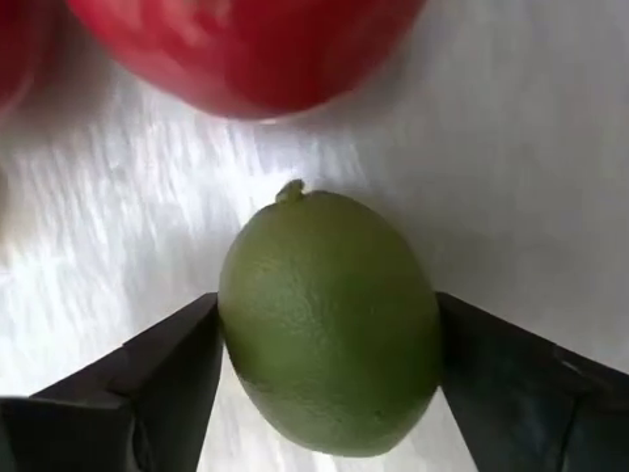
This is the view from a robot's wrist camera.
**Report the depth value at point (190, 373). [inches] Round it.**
3 inches

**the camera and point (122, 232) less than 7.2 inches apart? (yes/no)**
yes

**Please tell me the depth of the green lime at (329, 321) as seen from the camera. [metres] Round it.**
0.08 metres

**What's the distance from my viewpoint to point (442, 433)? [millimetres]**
123 millimetres

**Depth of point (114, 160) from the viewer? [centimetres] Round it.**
13 centimetres

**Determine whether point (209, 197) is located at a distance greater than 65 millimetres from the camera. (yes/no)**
yes

